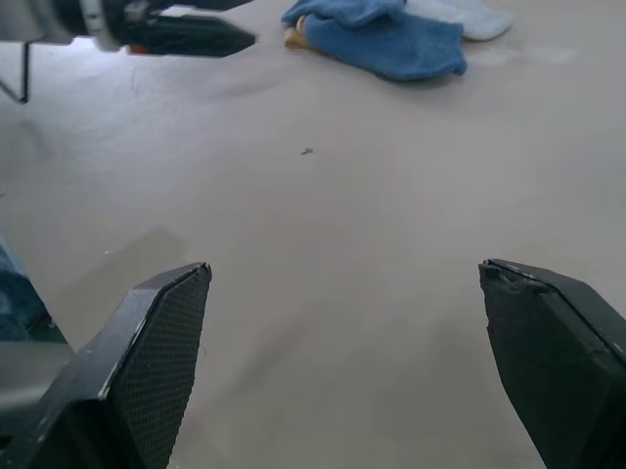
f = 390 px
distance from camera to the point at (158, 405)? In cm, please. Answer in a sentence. That's 6.8 cm.
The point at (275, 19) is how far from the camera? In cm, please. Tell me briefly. Approximately 45.5 cm.
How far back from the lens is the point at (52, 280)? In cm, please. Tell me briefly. Close to 21.4 cm.
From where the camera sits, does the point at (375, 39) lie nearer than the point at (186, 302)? No.
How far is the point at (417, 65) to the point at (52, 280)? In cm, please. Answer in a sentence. My estimate is 29.6 cm.
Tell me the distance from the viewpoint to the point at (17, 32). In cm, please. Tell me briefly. Roughly 28.1 cm.
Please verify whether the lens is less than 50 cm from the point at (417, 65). Yes.
